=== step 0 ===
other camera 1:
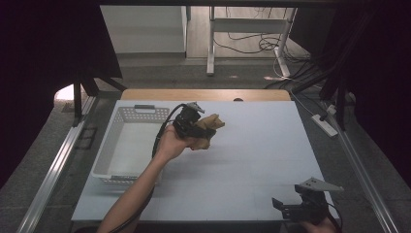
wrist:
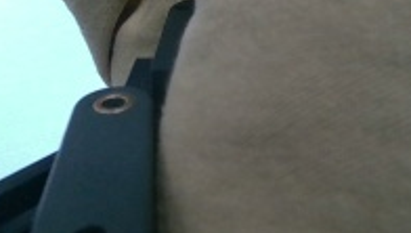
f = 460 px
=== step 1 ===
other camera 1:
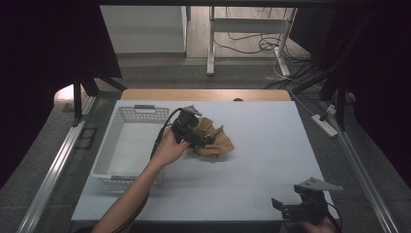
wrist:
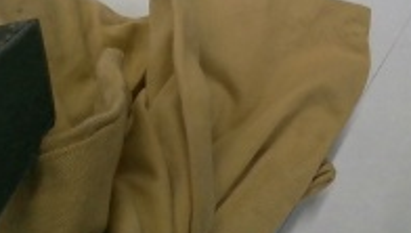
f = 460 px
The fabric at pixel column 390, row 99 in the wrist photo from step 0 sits 0.056 metres from the camera.
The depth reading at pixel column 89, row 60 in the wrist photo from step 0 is 0.239 metres.
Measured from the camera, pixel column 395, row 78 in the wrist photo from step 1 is 0.243 metres away.
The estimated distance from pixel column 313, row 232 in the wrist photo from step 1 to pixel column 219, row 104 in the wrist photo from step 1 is 0.073 metres.
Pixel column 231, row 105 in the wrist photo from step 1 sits 0.221 metres from the camera.
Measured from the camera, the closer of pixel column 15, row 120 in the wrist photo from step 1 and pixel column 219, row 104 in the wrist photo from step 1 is pixel column 15, row 120 in the wrist photo from step 1.
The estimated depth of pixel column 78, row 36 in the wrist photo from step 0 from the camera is 0.242 metres.
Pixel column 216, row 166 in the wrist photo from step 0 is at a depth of 0.068 metres.
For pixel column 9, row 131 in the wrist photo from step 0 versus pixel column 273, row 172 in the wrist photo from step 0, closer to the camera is pixel column 273, row 172 in the wrist photo from step 0.
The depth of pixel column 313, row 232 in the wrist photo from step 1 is 0.210 metres.
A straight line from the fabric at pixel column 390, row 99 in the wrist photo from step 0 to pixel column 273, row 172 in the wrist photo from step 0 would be 0.019 metres long.
